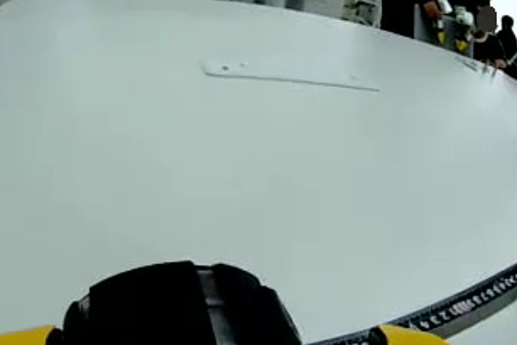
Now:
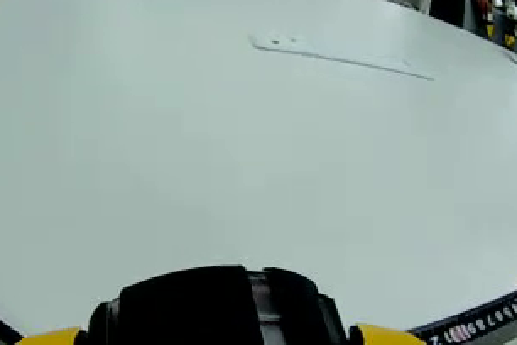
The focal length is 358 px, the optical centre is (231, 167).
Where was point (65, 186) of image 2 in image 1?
[34, 212]
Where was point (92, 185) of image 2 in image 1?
[59, 210]
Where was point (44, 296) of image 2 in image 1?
[22, 314]
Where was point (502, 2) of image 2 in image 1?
[452, 8]
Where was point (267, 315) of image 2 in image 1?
[213, 301]
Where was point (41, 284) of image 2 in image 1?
[18, 303]
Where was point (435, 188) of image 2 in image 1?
[387, 191]
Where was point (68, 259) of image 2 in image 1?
[42, 278]
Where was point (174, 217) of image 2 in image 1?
[138, 234]
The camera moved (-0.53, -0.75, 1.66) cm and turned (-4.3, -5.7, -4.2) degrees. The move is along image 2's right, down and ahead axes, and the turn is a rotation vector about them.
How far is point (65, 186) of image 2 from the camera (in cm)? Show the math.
Match in image 1: (34, 212)
Lens distortion: too large to triangulate
Depth ≈ 21.9 cm
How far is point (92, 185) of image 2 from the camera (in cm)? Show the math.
Match in image 1: (59, 210)
Lens distortion: too large to triangulate
Depth ≈ 22.4 cm
